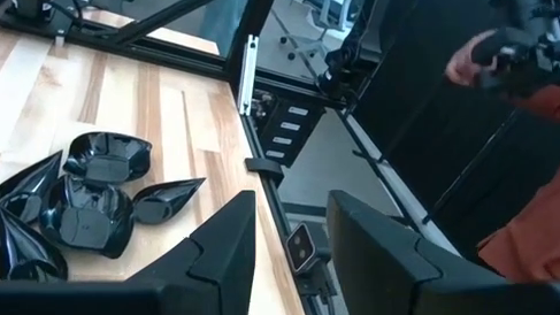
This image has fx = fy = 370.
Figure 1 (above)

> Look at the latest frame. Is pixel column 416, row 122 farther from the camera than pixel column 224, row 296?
yes
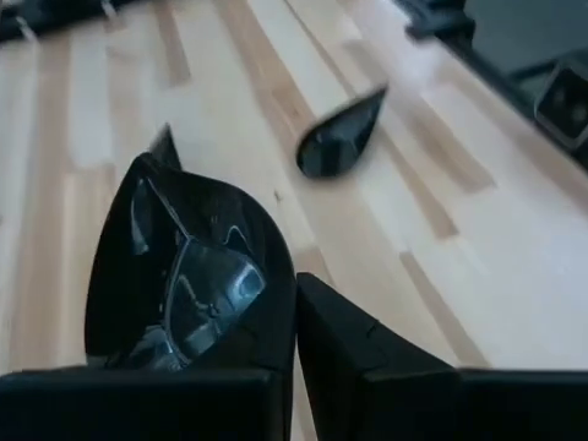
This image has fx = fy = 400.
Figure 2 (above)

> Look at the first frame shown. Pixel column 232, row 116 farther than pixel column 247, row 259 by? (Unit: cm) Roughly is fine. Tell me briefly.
The gap is 56 centimetres.
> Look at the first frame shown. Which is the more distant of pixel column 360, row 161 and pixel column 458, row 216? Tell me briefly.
My answer is pixel column 360, row 161.
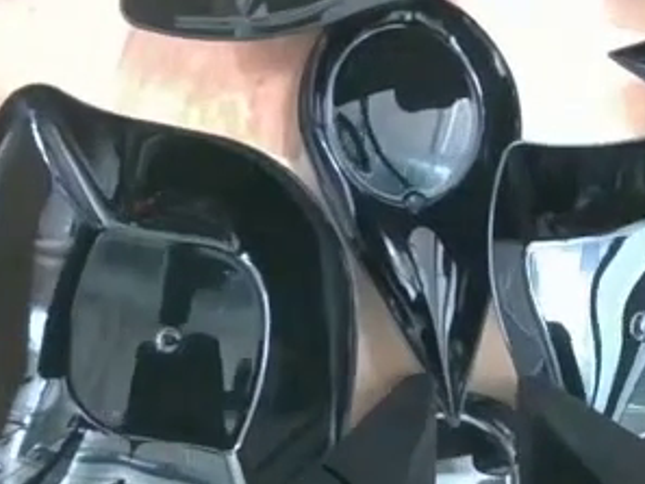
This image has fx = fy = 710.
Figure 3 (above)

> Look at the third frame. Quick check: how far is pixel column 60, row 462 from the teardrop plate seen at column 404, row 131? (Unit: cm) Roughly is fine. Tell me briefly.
That's roughly 10 centimetres.
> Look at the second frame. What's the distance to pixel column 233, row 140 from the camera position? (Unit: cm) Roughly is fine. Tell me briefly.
The camera is 33 centimetres from pixel column 233, row 140.
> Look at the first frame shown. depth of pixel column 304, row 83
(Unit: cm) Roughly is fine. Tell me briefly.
Its depth is about 83 centimetres.
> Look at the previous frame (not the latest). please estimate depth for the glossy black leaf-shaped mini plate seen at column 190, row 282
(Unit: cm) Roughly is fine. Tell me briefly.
Somewhere near 12 centimetres.
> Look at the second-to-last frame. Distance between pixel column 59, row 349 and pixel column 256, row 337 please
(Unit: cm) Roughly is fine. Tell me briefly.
Somewhere around 23 centimetres.
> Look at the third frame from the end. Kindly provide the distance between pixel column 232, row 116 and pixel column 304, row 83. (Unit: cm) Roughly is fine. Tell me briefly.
Straight line: 25 centimetres.
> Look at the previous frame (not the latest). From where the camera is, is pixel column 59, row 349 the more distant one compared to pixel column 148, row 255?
yes
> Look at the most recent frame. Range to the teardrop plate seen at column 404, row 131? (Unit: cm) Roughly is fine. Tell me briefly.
Maybe 16 centimetres.
